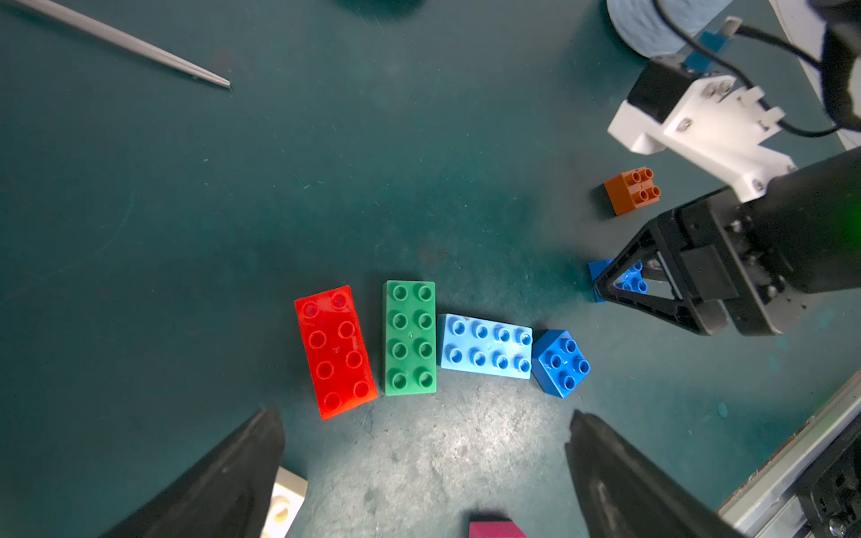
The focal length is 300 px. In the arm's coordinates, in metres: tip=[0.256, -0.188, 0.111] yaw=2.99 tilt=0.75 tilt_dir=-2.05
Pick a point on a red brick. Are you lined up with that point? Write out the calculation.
Red brick: pixel (336, 351)
Where the gripper would land, going straight down: (386, 391)
Error right in the image ≈ -0.028 m
Error up in the image ≈ 0.021 m
Image right, in the arm's axes = (cos(yaw), sin(yaw)) = (cos(2.99), sin(2.99)) = (-0.989, 0.151)
Image up, in the arm's axes = (-sin(yaw), cos(yaw)) = (-0.151, -0.989)
Move = error right * image right + error up * image up = -0.028 * (-0.989, 0.151) + 0.021 * (-0.151, -0.989) = (0.025, -0.025) m
Target = tip + move = (0.256, -0.188) + (0.025, -0.025) = (0.281, -0.213) m
Distance to move = sqrt(0.025^2 + (-0.025)^2) = 0.035 m
Lined up (within 0.02 m)? 0.035 >= 0.02, so no
